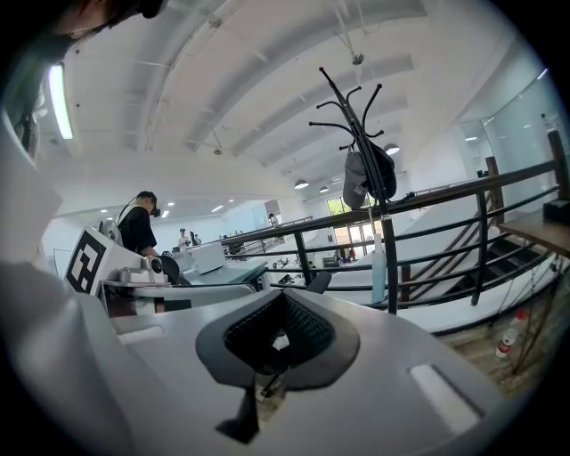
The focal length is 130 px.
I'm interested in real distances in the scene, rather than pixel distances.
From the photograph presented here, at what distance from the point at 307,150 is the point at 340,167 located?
67.52 inches

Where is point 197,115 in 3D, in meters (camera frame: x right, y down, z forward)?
(-1.773, -2.229, 1.986)

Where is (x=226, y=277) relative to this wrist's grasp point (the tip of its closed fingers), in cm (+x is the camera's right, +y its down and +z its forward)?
(-41.9, 33.2, 80.2)

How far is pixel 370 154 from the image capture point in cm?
48.4

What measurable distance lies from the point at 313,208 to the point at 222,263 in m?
5.045

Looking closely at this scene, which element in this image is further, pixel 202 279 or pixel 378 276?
pixel 202 279

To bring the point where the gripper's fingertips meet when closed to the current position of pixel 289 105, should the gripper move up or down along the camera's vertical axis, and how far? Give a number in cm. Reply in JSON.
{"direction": "up", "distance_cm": 277.7}

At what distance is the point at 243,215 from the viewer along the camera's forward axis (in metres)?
5.361

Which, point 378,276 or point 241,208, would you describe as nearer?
point 378,276

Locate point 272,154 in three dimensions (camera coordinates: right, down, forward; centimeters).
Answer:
(-40.3, -243.1, 431.6)

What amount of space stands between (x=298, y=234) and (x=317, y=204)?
5.009m

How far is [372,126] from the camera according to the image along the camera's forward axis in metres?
3.081

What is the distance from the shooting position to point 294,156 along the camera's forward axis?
4.502 m

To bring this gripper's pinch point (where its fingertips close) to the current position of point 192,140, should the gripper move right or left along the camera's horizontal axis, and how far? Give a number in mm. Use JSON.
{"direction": "left", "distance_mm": 2217}

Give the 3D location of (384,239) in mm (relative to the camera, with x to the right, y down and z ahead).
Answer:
(443, 62, 518)

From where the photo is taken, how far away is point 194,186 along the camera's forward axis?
138.84 inches

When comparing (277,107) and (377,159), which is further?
(277,107)

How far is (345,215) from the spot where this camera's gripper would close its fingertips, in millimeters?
876

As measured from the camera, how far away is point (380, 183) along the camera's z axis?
1.591 feet

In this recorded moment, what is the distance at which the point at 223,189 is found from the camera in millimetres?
4100

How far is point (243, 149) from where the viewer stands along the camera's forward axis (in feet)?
11.869

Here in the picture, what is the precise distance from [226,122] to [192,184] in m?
2.077

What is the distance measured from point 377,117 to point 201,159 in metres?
5.272

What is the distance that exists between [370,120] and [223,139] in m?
4.139

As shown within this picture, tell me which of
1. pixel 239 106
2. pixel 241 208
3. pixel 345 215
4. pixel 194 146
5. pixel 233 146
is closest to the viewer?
pixel 345 215

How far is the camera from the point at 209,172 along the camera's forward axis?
146.77 inches

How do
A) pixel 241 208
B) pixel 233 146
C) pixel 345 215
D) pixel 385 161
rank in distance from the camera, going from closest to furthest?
pixel 385 161 < pixel 345 215 < pixel 233 146 < pixel 241 208
